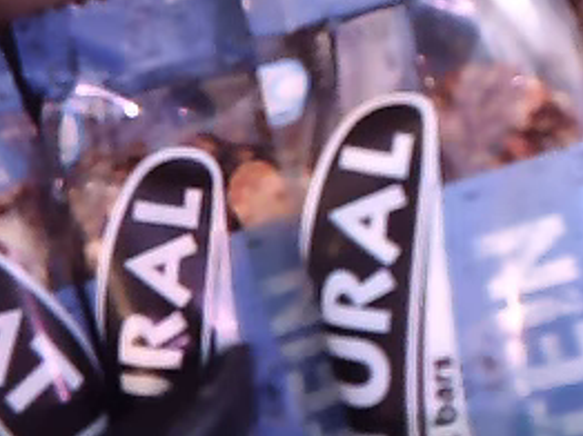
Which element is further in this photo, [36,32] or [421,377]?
[36,32]

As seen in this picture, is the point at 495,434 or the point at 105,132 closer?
the point at 495,434

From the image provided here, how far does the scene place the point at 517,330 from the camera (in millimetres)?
116

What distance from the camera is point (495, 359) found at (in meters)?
0.117

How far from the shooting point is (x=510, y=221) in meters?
0.117

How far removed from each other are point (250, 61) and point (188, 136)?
1.4 centimetres

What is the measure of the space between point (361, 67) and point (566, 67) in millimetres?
25

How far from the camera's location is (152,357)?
0.445 feet

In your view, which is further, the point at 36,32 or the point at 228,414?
the point at 36,32

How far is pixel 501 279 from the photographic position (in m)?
0.117

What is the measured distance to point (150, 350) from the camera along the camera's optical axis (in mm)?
136

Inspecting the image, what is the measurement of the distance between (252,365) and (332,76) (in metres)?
0.038

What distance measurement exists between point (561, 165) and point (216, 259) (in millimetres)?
48

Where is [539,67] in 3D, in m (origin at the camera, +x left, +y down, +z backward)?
(-0.030, -0.018, -0.120)

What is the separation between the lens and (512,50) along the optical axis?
0.120m

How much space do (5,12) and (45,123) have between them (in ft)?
0.050

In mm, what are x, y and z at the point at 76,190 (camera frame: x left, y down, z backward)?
(28, -4, -136)

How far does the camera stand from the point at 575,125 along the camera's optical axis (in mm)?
118

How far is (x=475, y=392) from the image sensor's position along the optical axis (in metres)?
0.118

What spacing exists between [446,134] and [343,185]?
0.014 m

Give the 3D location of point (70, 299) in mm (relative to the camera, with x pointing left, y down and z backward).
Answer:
(28, 10, -135)
